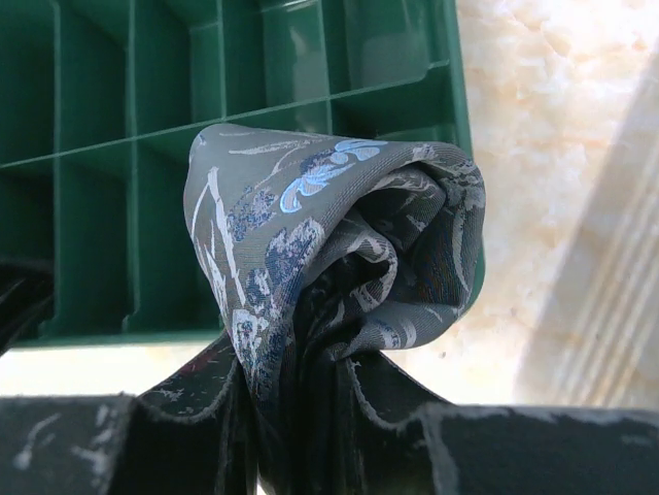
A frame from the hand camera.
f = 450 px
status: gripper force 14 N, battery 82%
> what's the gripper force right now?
14 N
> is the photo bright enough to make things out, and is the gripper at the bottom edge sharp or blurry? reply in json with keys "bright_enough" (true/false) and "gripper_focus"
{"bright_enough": true, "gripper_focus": "blurry"}
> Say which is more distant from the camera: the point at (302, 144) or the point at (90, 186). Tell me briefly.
Probably the point at (90, 186).
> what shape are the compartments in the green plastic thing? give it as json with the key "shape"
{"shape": "rectangular"}
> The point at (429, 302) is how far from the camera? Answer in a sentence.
It's about 11.7 cm away.
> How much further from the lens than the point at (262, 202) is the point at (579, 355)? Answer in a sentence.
The point at (579, 355) is farther by 15.1 cm.
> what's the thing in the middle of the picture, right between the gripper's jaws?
a bunched-up patterned cloth
